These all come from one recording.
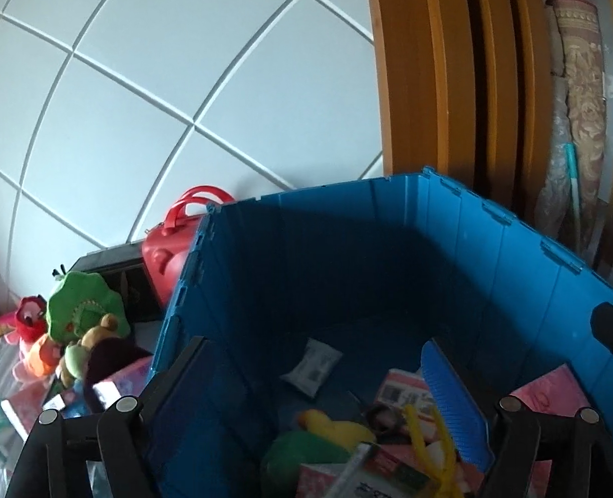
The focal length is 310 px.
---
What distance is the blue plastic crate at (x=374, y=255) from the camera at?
58.7 cm
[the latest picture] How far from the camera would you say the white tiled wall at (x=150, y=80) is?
57.8 cm
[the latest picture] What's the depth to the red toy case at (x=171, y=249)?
59.0 cm
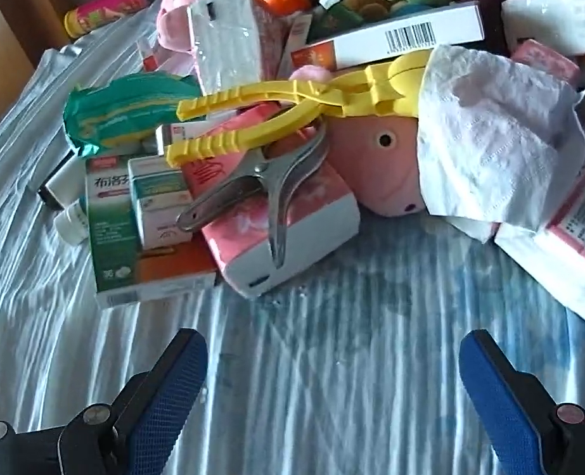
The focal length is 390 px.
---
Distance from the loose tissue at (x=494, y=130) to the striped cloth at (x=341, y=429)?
18.1 cm
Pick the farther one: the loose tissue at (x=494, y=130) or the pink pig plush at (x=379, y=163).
the pink pig plush
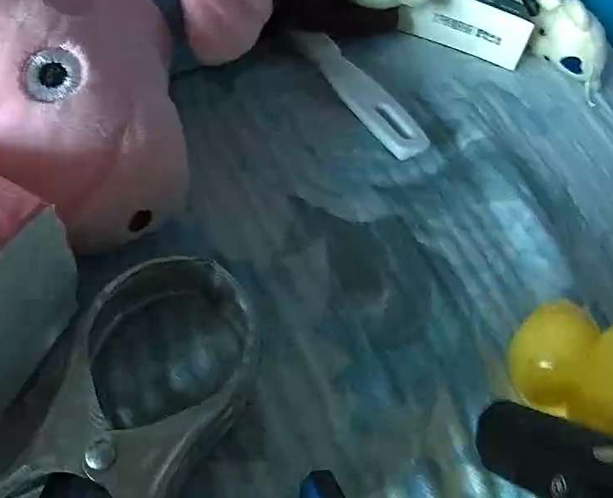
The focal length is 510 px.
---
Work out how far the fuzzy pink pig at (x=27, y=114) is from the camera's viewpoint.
11.2 cm
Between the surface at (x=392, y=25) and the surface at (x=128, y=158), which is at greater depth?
the surface at (x=392, y=25)
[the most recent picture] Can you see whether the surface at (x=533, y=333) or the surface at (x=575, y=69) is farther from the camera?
the surface at (x=575, y=69)
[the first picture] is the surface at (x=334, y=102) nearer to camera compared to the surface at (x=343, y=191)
no
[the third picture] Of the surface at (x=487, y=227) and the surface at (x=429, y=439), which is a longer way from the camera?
the surface at (x=487, y=227)
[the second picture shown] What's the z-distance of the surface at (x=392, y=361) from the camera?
21.5 cm
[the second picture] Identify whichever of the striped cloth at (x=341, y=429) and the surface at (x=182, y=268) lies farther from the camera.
the surface at (x=182, y=268)
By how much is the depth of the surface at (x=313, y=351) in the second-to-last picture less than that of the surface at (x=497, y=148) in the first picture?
38.4 cm
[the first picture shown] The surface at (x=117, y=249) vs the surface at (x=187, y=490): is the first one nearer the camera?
no
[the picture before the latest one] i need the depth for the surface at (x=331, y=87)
22.3 cm
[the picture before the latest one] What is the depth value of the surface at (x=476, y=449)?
17.4 cm
